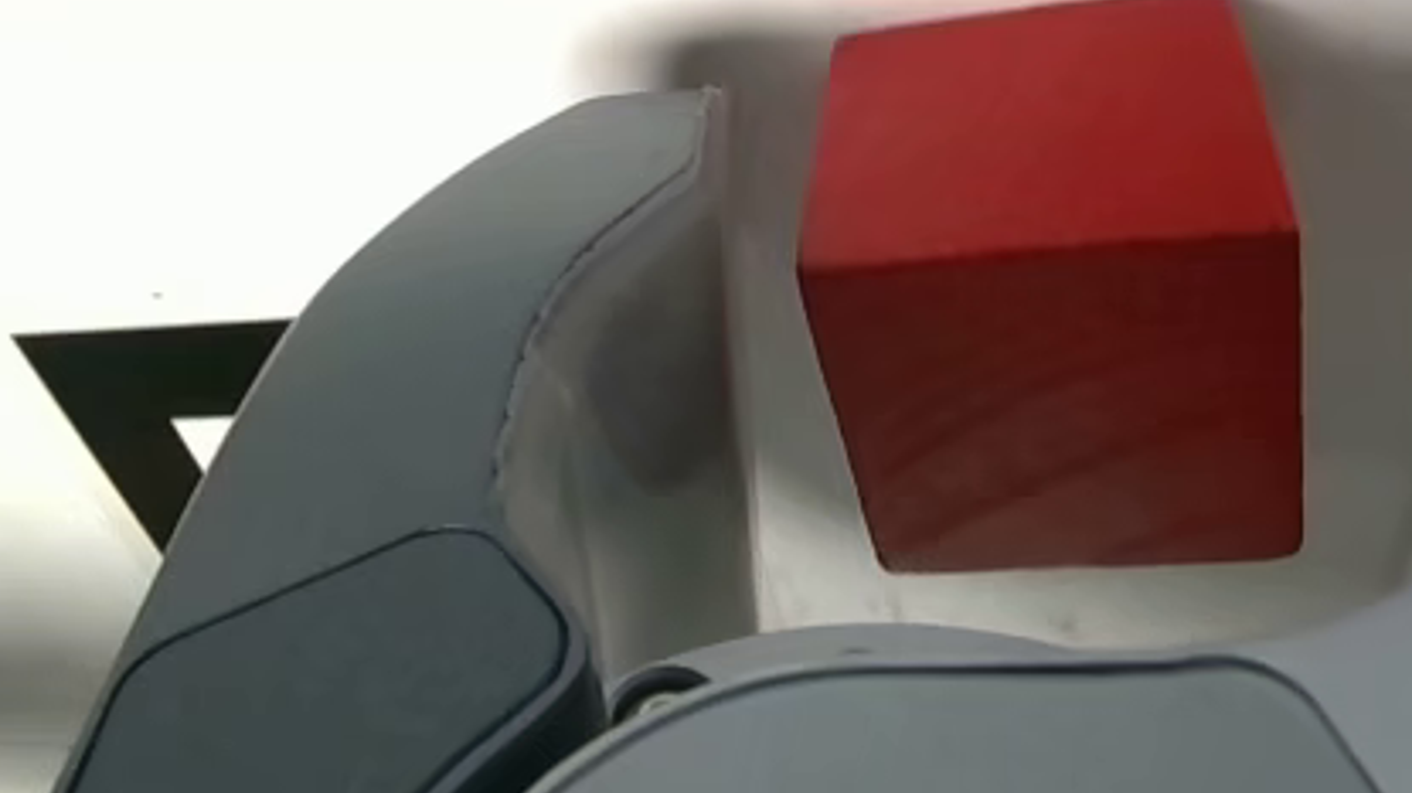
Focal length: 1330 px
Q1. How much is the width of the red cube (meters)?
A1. 0.038 m

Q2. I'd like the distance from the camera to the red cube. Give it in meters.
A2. 0.105 m

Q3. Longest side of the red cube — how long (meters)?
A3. 0.054 m

